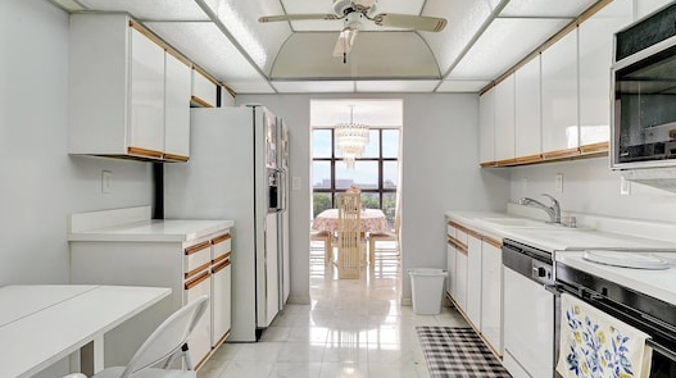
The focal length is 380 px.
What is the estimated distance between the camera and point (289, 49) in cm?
346

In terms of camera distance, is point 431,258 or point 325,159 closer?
point 431,258

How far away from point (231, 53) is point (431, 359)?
2.60m

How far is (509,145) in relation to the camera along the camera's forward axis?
9.84 ft

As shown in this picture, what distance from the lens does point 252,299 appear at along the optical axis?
2.92m

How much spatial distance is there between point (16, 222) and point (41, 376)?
0.74 metres

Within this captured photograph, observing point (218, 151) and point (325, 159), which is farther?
point (325, 159)

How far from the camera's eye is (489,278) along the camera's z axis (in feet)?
8.23

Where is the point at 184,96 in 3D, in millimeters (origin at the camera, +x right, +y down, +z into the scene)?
(-1108, -669, 2742)

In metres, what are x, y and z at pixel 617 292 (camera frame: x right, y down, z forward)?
(0.94, 0.35, 1.24)

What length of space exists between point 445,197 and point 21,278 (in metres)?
3.26

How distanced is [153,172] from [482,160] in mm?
2948

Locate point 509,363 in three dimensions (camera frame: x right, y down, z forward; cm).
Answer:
(102, 104, 223)

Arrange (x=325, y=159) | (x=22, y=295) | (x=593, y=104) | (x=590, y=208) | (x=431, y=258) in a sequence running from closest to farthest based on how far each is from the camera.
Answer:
(x=22, y=295)
(x=593, y=104)
(x=590, y=208)
(x=431, y=258)
(x=325, y=159)

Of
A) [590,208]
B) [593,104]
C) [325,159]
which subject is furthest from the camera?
[325,159]

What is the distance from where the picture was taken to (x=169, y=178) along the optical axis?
291 centimetres

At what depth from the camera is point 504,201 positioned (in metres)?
3.75

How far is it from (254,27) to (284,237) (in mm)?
1824

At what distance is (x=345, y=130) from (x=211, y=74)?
267 centimetres

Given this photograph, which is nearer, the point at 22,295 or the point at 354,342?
the point at 22,295

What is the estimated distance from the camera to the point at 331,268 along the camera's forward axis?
5.33m

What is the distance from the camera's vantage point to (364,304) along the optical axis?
3829 mm

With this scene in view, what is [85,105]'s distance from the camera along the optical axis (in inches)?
81.1
